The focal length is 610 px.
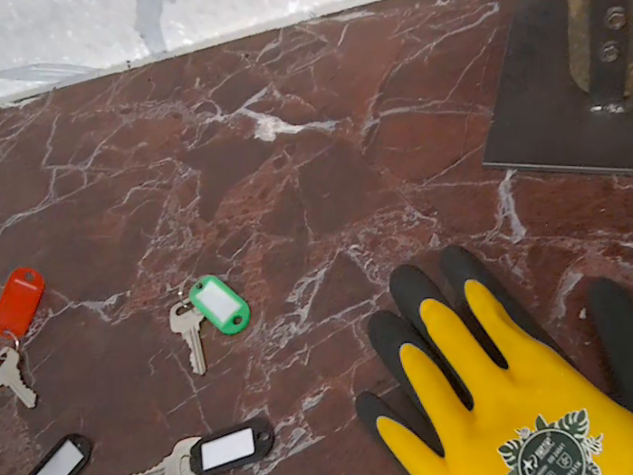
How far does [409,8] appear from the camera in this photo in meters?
0.478

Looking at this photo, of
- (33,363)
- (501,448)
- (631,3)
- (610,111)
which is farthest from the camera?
(33,363)

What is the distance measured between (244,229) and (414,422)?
7.00 inches

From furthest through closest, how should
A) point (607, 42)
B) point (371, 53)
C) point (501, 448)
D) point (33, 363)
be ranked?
point (371, 53), point (33, 363), point (607, 42), point (501, 448)

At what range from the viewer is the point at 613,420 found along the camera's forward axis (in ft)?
0.795

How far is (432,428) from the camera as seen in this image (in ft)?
0.971

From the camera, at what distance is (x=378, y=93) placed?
1.453ft

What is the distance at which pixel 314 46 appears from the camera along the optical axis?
1.616 ft

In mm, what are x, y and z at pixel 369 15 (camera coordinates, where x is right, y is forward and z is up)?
(44, 489, 159)

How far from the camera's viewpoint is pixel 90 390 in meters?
0.398

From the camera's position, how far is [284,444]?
33.2cm

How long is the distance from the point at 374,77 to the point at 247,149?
10.4 centimetres

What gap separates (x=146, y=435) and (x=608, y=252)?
0.283 meters

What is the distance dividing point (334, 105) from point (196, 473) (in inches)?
9.90

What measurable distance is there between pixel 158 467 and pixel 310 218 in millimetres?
167

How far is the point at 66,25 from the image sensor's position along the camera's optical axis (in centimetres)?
57.9

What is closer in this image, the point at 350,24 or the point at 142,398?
the point at 142,398

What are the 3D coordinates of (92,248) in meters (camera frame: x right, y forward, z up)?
(-0.157, 0.461, -0.010)

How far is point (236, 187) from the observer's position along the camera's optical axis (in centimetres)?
44.5

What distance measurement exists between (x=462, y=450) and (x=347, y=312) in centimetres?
11.4

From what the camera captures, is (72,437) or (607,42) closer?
(607,42)

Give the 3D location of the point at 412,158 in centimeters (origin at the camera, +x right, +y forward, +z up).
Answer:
(6.5, 40.2, 4.8)

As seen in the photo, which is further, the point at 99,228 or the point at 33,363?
the point at 99,228
